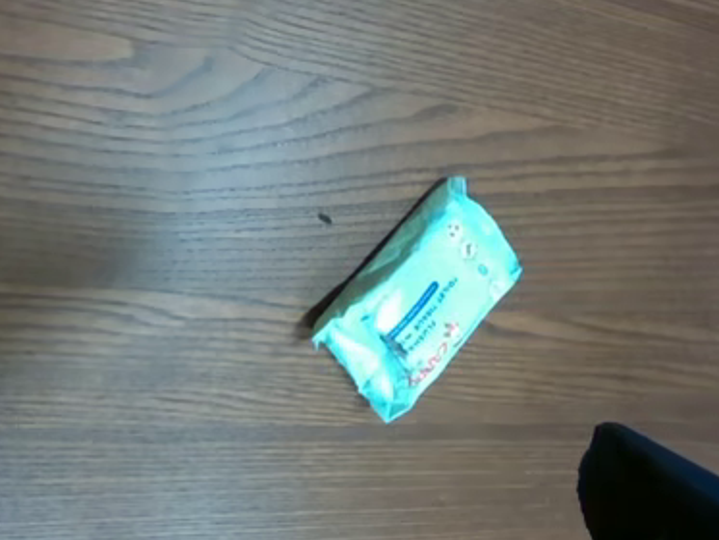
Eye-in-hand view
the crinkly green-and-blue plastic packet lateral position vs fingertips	Right 2.8 inches.
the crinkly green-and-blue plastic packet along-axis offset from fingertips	8.5 inches.
